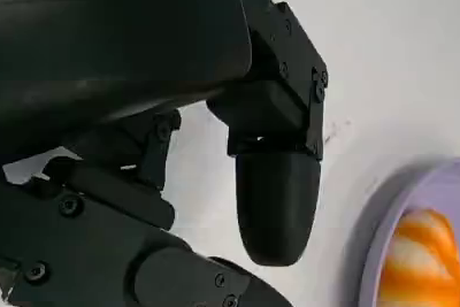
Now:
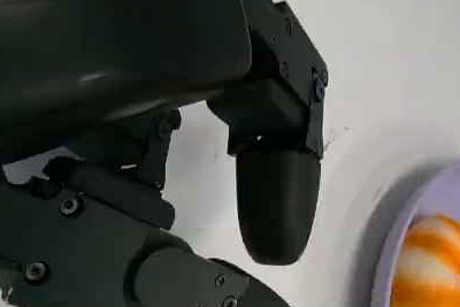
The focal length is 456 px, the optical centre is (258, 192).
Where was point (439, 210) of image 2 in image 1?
[428, 205]
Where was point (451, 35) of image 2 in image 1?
[448, 41]
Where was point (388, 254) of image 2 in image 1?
[379, 242]
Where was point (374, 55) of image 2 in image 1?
[376, 56]
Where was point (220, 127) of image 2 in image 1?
hidden
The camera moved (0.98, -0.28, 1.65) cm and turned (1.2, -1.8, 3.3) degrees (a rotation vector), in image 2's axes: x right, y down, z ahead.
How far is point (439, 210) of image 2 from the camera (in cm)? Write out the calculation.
Same point in image 1: (428, 205)
Lens distortion: small
With the camera's turn undone = (428, 205) rotated by (-1.2, 1.8, -3.3) degrees = (445, 204)
Disparity in x = 445 - 439 = 6 px, too small to triangulate
Depth ≈ 28.2 cm
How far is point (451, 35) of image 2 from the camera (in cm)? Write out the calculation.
Same point in image 1: (448, 41)
Lens distortion: small
With the camera's turn undone = (448, 41) rotated by (-1.2, 1.8, -3.3) degrees = (455, 38)
Disparity in x = 455 - 451 = 4 px, too small to triangulate
Depth ≈ 31.4 cm
